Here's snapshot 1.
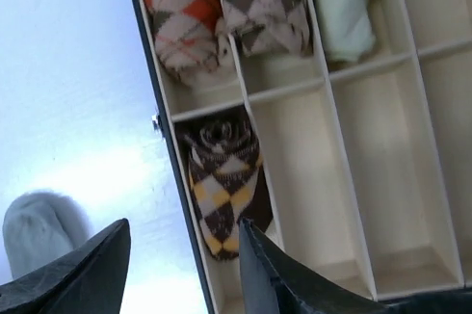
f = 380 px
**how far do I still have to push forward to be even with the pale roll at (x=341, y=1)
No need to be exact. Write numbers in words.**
one hundred eighty-eight millimetres

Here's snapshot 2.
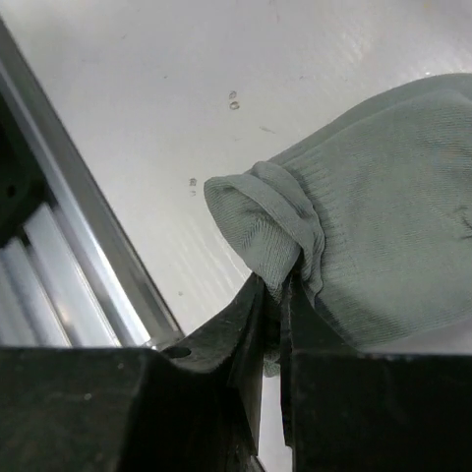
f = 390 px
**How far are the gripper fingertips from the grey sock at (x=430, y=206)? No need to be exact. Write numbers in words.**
sixty-two millimetres

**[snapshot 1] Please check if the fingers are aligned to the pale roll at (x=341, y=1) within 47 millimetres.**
no

